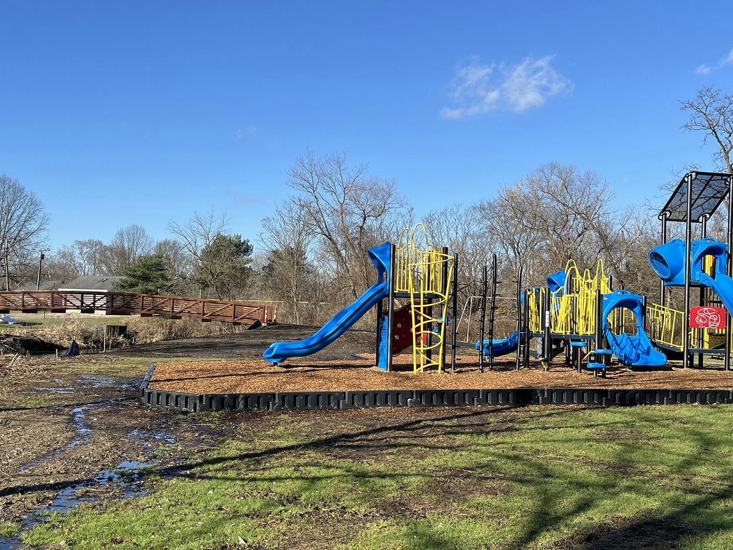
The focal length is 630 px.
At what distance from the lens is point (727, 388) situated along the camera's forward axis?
11.7 m

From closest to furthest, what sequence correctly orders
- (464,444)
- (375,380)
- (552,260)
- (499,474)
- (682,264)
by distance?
(499,474), (464,444), (375,380), (682,264), (552,260)

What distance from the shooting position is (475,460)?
675 cm

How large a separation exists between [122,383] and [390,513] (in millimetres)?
10155

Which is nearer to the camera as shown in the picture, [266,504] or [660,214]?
[266,504]

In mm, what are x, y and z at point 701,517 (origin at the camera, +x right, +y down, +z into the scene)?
(2571, 1863, 4959)

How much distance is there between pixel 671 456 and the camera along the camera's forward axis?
6980 mm

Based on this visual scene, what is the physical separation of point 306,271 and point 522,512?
1483 inches

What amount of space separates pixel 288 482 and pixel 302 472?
0.38 m

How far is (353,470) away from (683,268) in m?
12.4

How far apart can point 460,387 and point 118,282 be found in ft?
160

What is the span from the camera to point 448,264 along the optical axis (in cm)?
1395

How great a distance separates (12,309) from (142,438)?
25637mm

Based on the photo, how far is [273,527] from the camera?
15.3ft

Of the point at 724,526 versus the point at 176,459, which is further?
the point at 176,459

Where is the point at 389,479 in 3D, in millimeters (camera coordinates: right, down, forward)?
(215, 1932, 5977)

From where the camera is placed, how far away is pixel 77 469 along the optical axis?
20.7 feet

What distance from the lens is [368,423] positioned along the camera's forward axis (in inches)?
354

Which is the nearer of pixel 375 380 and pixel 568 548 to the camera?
pixel 568 548

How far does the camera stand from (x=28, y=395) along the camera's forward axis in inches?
447

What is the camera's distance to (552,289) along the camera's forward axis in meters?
17.9

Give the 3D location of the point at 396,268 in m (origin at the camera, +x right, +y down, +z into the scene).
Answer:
(0.64, -0.14, 13.73)

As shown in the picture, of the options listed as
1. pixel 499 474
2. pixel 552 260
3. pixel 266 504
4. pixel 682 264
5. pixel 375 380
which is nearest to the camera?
pixel 266 504
